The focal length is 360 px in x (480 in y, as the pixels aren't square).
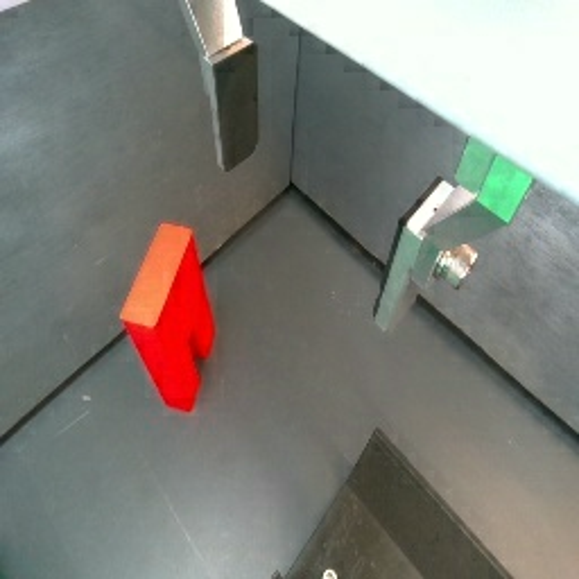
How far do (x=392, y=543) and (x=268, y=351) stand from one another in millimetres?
149

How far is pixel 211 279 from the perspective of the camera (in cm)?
35.7

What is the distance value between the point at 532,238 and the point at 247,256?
0.25m

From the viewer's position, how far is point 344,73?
14.24 inches

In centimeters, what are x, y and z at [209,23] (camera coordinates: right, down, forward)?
(-2.4, -6.6, 11.6)

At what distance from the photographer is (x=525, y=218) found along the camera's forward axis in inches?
11.11

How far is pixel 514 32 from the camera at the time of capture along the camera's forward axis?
62mm

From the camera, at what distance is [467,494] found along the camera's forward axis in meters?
0.26

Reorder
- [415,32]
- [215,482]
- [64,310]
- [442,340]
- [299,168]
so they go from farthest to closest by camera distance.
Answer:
[299,168] → [442,340] → [64,310] → [215,482] → [415,32]

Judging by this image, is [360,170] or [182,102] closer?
[182,102]

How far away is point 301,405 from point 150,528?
13.2 cm

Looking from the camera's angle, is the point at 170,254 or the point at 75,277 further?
the point at 75,277

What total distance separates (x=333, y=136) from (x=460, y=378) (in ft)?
0.72

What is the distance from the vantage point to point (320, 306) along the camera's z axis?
1.120ft

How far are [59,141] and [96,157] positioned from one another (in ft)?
0.09

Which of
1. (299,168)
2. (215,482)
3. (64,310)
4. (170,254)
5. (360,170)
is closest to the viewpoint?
(170,254)

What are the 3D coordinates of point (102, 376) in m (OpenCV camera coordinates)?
(-0.158, 0.056, 0.310)

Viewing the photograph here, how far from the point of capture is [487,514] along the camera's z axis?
0.26 meters

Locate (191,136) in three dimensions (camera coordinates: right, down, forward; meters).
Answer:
(-0.090, -0.114, 0.345)

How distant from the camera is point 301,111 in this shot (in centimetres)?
39.9

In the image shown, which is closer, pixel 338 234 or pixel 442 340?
pixel 442 340

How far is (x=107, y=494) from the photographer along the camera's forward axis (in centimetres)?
26.6

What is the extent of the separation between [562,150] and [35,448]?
35.0 cm
